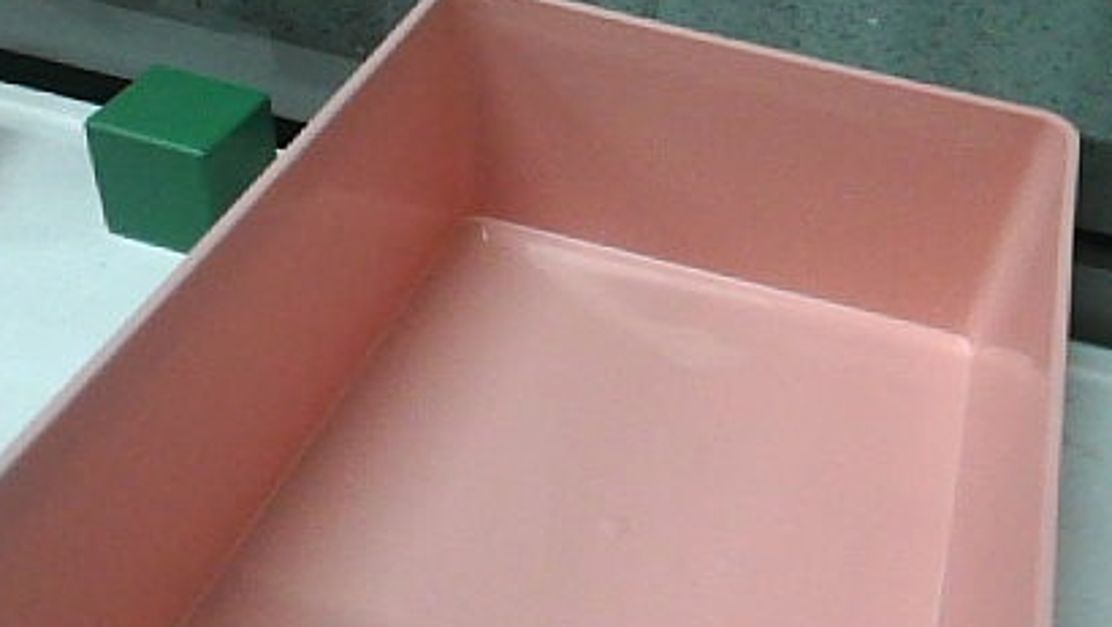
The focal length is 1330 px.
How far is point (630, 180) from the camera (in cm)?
53.0
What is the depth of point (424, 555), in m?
0.420
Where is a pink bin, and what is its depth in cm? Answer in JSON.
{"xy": [619, 359], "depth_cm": 50.3}
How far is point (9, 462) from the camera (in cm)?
30.0
